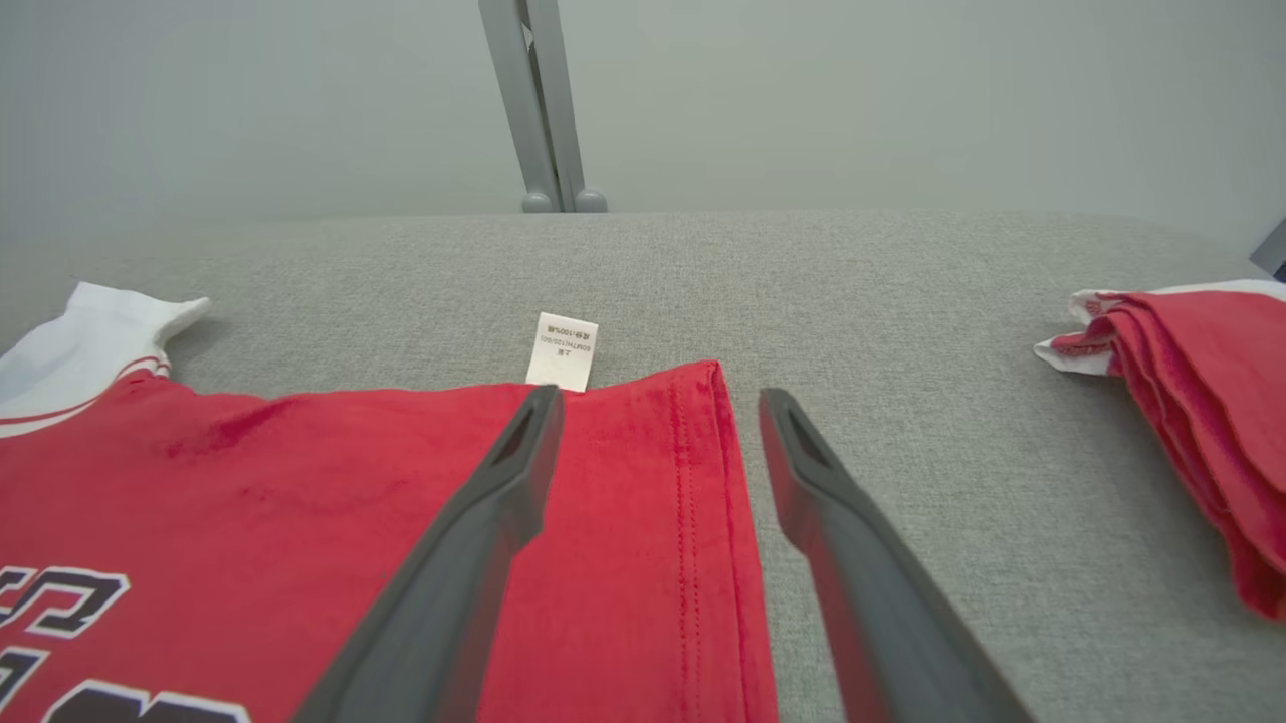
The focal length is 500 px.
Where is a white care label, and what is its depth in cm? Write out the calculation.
Location: (563, 352)
Opposite edges: (533, 347), (591, 359)
Size in pixels = √((591 - 533)² + (359 - 347)²) = 59 px
Real size ≈ 2.6 cm
Distance from the camera = focal length × real size / size in pixels = 500 × 2.6 / 59 = 22.0 cm
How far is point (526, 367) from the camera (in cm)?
23.1
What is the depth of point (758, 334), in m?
0.240
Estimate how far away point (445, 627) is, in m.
0.061
